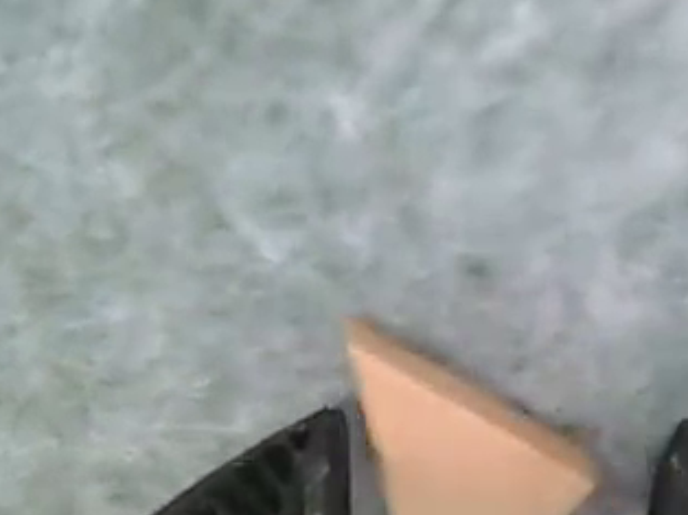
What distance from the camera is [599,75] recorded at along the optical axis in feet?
0.34

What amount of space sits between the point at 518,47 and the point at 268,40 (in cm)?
2.6

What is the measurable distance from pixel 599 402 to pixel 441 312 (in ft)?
0.07

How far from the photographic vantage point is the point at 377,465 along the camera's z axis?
117mm

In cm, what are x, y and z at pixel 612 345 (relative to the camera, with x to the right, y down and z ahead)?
(3.2, 1.0, 11.6)

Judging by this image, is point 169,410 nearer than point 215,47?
No

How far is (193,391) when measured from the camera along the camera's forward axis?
126mm

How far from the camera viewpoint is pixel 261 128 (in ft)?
0.36

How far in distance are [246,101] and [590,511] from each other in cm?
6.8

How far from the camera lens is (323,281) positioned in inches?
4.60

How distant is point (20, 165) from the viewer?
0.12m

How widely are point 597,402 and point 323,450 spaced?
34mm

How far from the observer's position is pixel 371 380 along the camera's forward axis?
11.3 centimetres

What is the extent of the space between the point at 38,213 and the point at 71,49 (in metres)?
0.02

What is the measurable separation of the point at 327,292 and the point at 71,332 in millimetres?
33

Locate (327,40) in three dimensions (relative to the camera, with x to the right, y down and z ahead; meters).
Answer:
(-0.002, -0.023, 0.105)

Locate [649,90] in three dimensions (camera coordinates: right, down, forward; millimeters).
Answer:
(32, -18, 102)

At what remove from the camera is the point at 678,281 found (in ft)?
0.36

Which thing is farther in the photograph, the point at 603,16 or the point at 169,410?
the point at 169,410

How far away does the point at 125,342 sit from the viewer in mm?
124
